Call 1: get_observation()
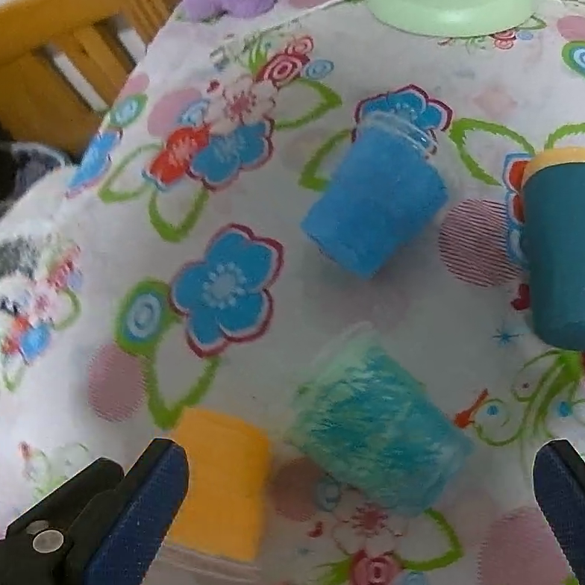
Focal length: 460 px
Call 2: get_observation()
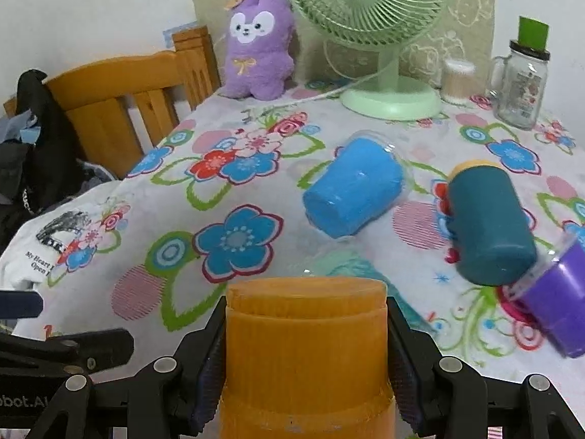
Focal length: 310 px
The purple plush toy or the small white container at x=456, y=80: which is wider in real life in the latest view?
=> The purple plush toy
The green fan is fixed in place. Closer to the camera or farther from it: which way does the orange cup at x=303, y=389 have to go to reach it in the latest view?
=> Farther
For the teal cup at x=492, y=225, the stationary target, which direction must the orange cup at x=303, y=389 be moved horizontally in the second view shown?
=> Right
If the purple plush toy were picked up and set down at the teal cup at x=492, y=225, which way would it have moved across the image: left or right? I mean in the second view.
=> Right
